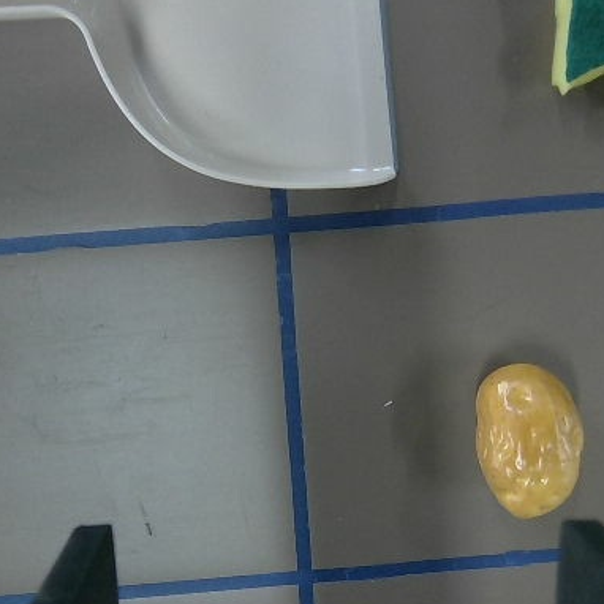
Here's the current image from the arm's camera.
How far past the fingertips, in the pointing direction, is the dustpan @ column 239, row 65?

0.311 m

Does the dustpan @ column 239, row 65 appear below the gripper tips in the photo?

no

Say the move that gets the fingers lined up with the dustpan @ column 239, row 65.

left 0.044 m and up 0.144 m

